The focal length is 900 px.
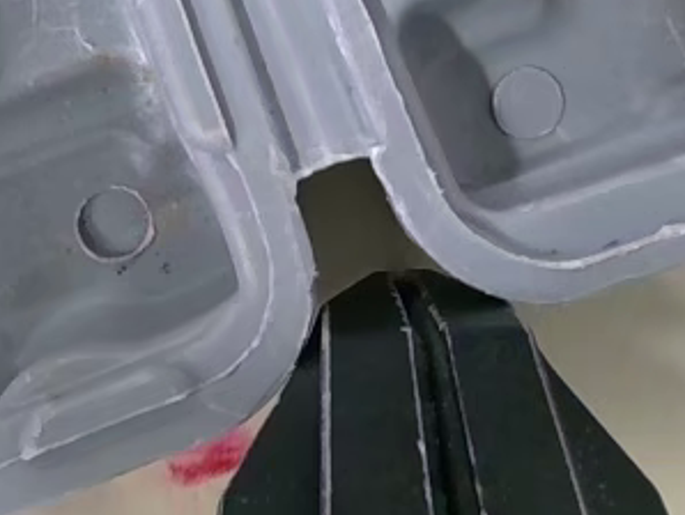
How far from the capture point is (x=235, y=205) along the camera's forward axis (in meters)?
0.082

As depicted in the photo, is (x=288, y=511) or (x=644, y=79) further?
(x=644, y=79)

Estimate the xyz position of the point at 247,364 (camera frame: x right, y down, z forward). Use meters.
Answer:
(-0.009, 0.010, 0.081)

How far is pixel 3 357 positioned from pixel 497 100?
59 mm

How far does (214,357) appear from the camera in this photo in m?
0.081

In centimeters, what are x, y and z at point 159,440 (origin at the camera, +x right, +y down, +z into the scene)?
(-1.7, 1.6, 8.1)

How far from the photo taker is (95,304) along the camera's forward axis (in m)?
0.094

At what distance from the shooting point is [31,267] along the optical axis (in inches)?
3.73

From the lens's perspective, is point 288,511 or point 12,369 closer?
point 288,511

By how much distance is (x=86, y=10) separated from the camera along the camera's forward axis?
90 mm

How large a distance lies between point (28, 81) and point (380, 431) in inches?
2.02

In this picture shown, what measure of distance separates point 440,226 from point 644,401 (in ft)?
0.128

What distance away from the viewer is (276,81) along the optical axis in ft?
0.275

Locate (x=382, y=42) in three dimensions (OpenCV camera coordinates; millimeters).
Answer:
(4, -20, 84)

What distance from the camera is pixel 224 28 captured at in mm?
84

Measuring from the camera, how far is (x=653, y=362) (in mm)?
104

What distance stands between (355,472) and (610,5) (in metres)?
0.059

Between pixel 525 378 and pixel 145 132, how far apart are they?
0.150 ft

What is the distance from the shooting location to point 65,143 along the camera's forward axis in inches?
3.68
